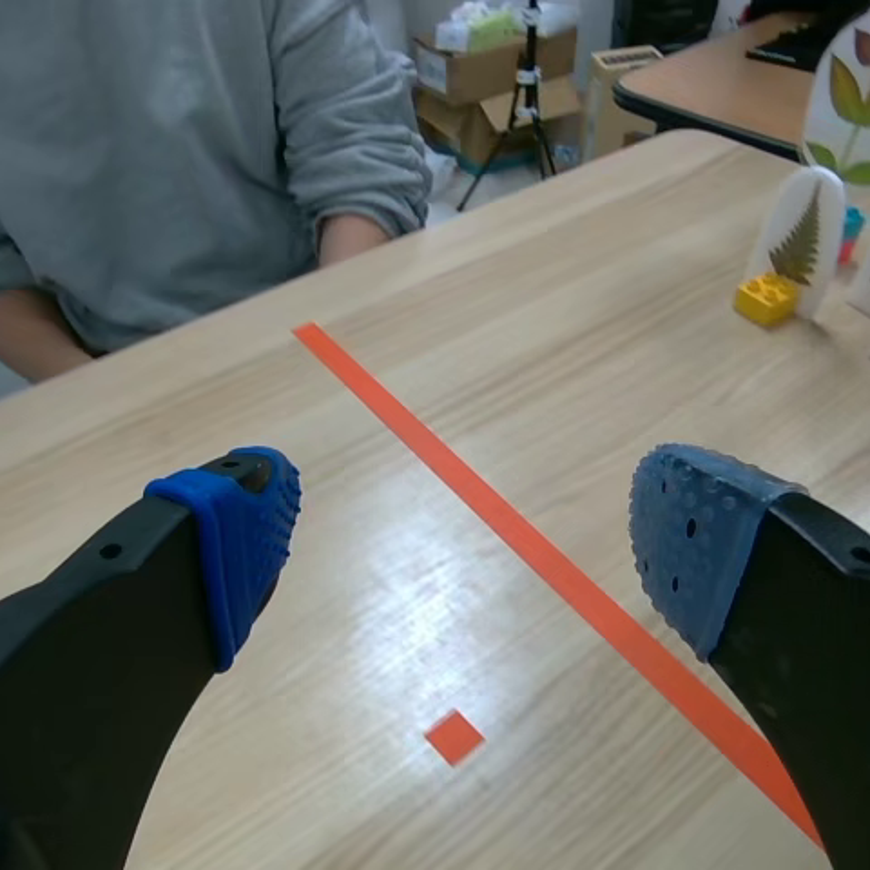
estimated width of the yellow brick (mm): 47
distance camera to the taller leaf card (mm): 494
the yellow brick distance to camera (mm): 527
